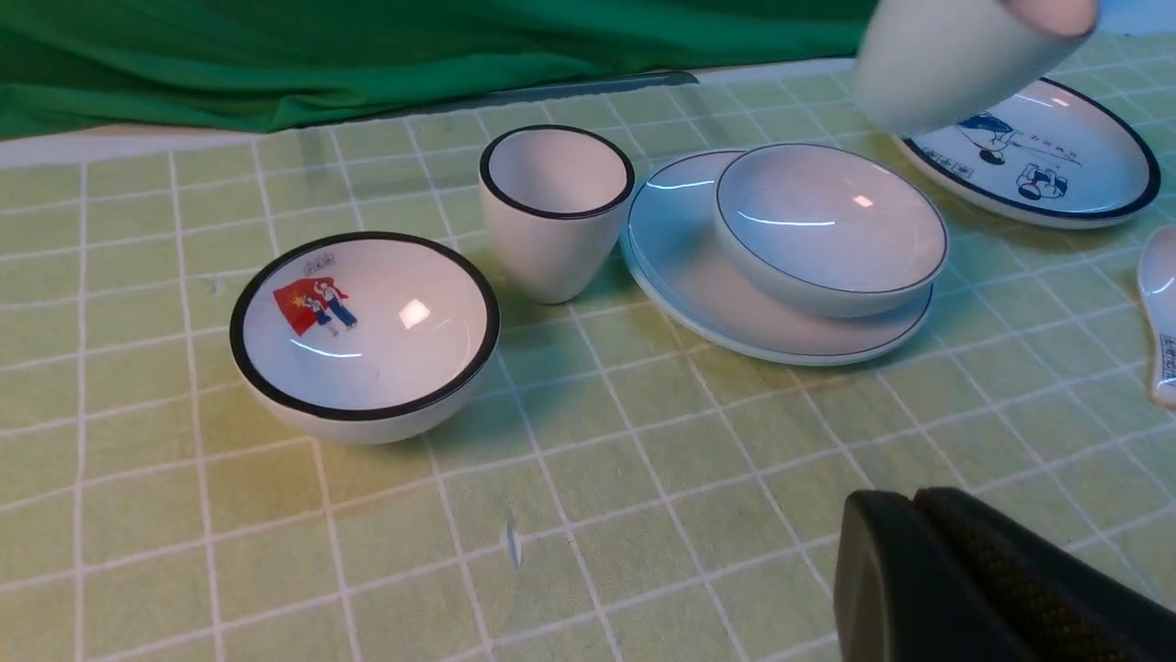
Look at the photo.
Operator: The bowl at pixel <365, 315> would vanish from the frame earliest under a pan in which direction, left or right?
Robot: Right.
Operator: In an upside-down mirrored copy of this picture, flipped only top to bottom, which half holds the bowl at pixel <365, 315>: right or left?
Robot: Left.
